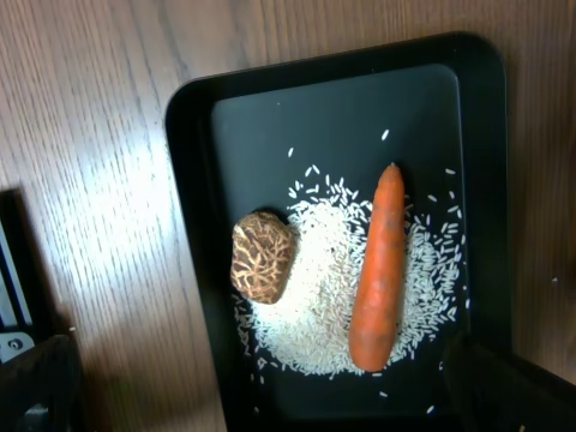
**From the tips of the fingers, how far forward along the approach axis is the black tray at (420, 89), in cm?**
17.7 cm

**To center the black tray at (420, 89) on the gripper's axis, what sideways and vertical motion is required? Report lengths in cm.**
9.7 cm right, 3.8 cm up

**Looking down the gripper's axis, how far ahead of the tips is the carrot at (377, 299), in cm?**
12.9 cm

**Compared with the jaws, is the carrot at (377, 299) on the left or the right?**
Right

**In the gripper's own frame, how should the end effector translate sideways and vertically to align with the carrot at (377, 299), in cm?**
7.4 cm right, 8.4 cm down

